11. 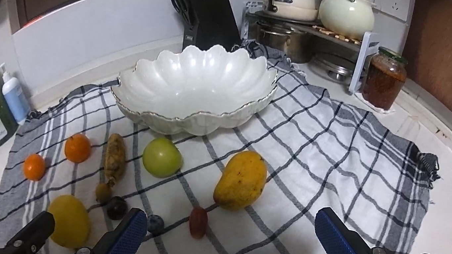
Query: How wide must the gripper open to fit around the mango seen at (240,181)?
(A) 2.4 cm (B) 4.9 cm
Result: B
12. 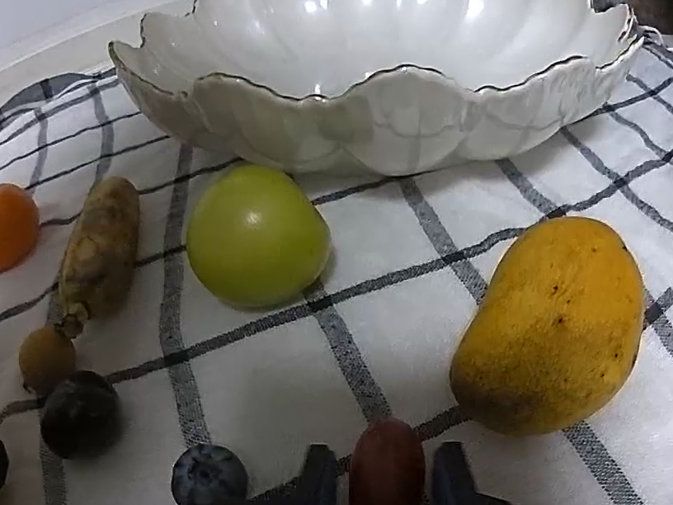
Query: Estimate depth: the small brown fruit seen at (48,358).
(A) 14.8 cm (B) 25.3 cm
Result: A
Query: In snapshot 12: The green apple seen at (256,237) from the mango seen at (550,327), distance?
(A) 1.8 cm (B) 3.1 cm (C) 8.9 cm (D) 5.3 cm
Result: C
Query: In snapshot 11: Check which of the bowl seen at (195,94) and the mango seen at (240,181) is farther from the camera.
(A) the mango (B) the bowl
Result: B
